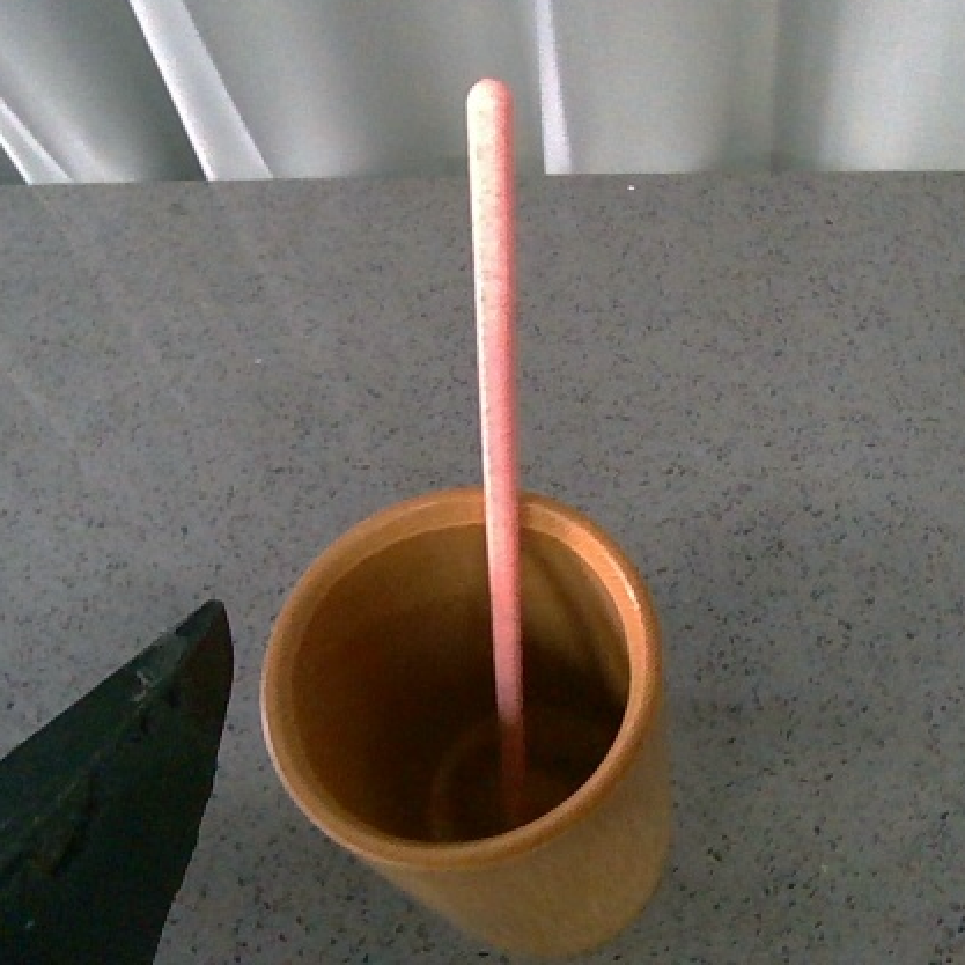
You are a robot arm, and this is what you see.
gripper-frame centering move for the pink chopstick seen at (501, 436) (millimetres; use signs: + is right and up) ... (-11, -28)
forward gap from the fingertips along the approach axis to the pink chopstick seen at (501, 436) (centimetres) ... 8.8
